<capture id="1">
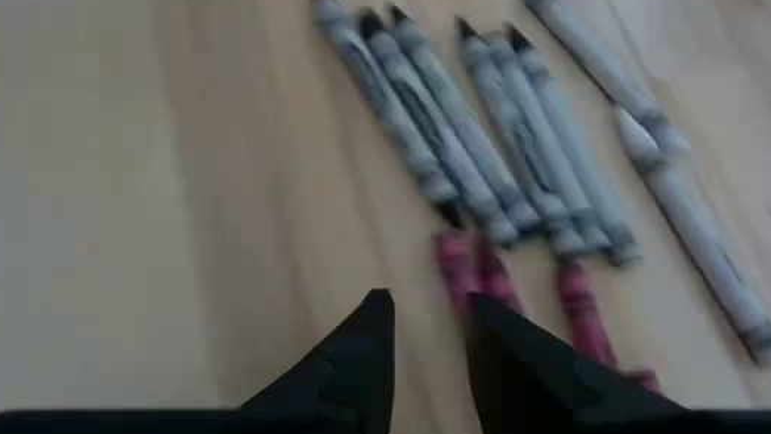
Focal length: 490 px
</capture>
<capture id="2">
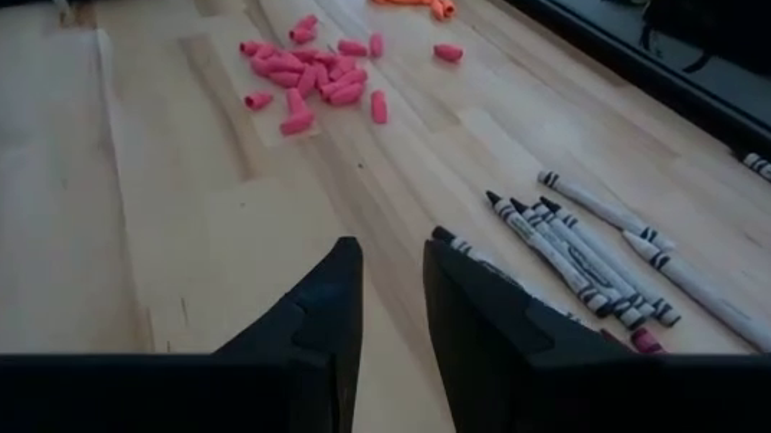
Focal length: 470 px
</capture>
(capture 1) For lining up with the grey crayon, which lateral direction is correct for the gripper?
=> right
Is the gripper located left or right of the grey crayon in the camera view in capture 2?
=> left
